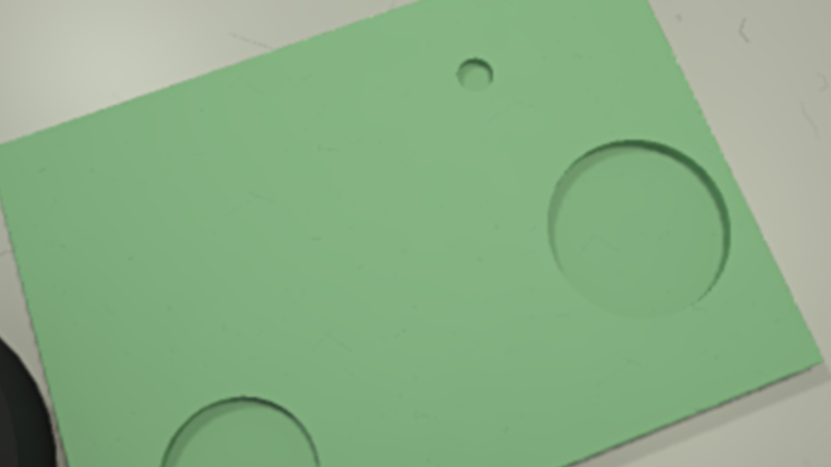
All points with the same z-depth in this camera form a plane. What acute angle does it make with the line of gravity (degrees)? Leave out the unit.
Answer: 77
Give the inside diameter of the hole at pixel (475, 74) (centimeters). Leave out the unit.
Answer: 1
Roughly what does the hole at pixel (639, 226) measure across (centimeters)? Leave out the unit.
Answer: 5
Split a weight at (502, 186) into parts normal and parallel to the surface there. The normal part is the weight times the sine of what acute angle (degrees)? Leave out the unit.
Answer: 90
